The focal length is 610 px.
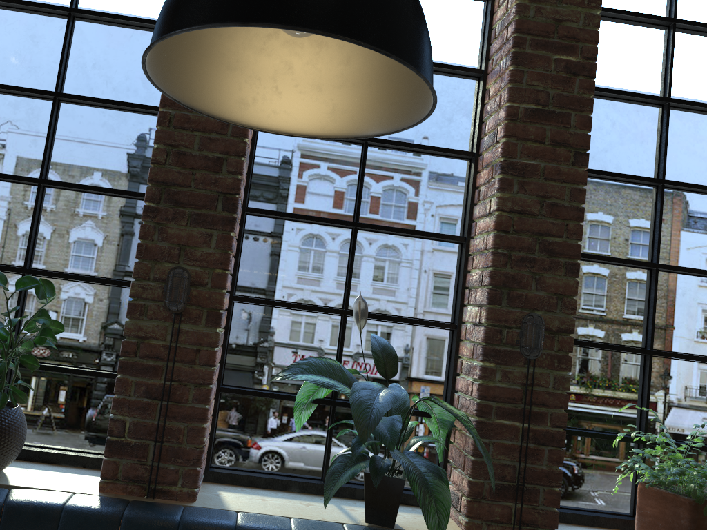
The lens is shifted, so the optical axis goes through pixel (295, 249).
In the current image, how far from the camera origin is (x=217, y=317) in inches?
80.1

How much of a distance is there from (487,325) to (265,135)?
1101 mm

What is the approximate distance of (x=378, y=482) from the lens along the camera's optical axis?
185 cm

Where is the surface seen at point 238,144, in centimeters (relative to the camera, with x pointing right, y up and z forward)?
(-20, 36, 209)

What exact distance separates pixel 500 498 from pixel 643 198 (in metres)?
1.34

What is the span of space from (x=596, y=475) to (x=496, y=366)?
2.37ft

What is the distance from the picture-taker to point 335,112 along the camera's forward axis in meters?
1.34

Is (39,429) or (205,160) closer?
(205,160)

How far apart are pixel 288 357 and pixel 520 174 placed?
42.3 inches

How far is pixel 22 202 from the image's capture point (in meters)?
2.32

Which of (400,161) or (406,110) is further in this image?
(400,161)

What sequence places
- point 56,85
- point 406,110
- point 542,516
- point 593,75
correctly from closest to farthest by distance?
point 406,110
point 542,516
point 593,75
point 56,85

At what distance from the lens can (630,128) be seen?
8.19ft

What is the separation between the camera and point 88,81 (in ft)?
7.80

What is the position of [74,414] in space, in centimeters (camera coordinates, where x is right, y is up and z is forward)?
(-82, -61, 226)

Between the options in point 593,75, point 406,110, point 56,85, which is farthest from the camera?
point 56,85

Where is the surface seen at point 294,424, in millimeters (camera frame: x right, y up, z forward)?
(-3, -662, 2303)

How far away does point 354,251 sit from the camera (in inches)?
92.5

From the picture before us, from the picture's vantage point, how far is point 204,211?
6.82ft

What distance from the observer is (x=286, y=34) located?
1.32 m

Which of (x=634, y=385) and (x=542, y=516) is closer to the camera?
(x=542, y=516)

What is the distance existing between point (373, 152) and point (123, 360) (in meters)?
1.23

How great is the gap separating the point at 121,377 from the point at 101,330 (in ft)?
1.14
